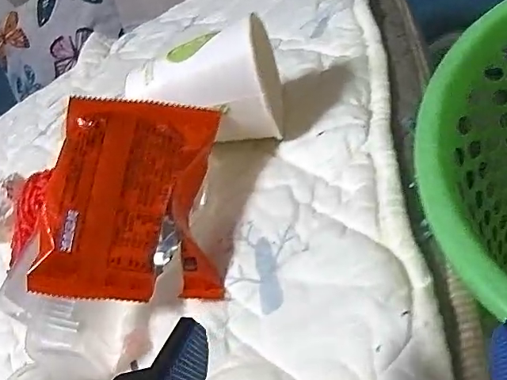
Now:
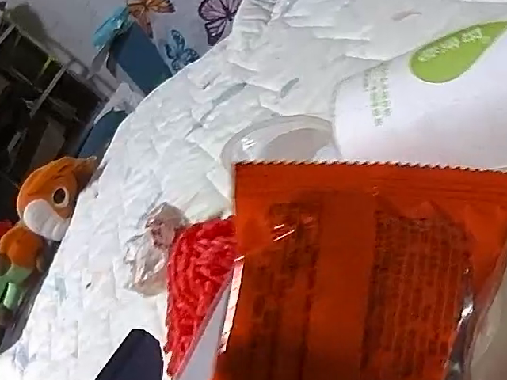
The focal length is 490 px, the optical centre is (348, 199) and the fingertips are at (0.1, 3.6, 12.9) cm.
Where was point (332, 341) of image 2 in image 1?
[106, 183]
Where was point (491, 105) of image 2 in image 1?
[203, 73]
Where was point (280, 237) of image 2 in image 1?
[88, 127]
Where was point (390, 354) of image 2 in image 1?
[136, 191]
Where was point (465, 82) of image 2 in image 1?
[191, 61]
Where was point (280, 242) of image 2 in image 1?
[87, 129]
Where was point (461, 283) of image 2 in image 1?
[177, 158]
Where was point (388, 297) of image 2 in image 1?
[137, 161]
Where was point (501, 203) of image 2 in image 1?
[207, 126]
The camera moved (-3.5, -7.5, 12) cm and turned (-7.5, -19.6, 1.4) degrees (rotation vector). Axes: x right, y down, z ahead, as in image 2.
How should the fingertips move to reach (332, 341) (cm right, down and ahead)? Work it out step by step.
Same point in image 1: (106, 183)
Lens distortion: noticeable, but triangulation still works here
Corrected for the turn = (106, 183) rotated by (7.5, 19.6, -1.4) degrees = (288, 126)
Parallax in y = 126 - 341 = -215 px
Pixels from centre = 126 - 199 = -73 px
Depth = (focal length · move down - pixels from centre · move ahead) / parallax = (490 · (-7.5) - (-73) · 12) / (-215) = (-3675 - (-876)) / (-215) = -2799 / (-215) = 13.0 cm
Right of the camera ≈ -0.5 cm
Down from the camera ≈ 3.9 cm
From the fingertips = (right, down, depth) - fingertips = (-0.5, 3.9, 13.0) - (0.1, 3.6, 12.9) = (-0.6, 0.3, 0.1) cm
Between the fingers? yes
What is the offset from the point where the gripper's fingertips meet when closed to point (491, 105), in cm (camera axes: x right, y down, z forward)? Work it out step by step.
Same point in image 1: (203, 73)
Lens distortion: too large to triangulate
Depth by eye ≈ 13.1 cm
Right of the camera ≈ 4.0 cm
Down from the camera ≈ -2.6 cm
From the fingertips = (right, down, depth) - fingertips = (4.0, -2.6, 13.1) - (0.1, 3.6, 12.9) = (3.9, -6.2, 0.2) cm
Between the fingers? no
